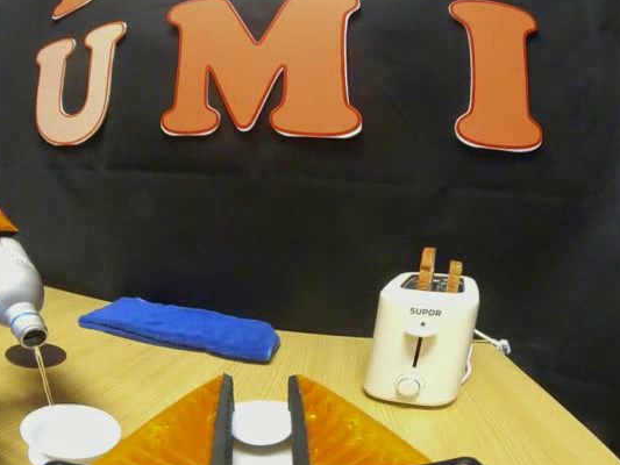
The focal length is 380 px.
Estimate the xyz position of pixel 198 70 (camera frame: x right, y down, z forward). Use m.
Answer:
(-0.194, -0.334, 0.589)

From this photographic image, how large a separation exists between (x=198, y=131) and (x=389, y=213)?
1.189 feet

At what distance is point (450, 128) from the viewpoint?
53.1cm

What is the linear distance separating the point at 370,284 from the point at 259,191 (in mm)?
258

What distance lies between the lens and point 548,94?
1.569 feet

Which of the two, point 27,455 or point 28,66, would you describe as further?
point 28,66

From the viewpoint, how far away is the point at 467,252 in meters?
0.571

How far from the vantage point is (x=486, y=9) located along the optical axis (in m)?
0.473

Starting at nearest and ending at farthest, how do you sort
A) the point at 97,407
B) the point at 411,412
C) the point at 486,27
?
the point at 97,407, the point at 411,412, the point at 486,27

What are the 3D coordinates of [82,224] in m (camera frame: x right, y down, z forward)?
(-0.484, -0.014, 0.685)

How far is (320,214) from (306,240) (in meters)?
0.055

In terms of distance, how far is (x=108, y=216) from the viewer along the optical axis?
67.2 cm

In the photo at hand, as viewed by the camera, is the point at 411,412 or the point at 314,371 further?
the point at 314,371

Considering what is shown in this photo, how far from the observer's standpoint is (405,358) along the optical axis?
0.395 meters

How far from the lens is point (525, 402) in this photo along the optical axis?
37.5cm

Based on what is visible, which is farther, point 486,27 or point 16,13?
point 16,13

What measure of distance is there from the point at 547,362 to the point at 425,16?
28.70 inches

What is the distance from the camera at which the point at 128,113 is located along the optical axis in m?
0.627

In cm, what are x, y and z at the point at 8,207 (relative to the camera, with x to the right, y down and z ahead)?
(-76.1, -6.4, 71.4)

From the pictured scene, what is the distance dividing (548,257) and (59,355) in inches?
31.56

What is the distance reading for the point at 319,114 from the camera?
56.3 cm

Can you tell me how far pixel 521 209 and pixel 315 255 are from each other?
0.357m

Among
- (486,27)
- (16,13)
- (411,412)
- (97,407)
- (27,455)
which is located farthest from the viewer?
(16,13)
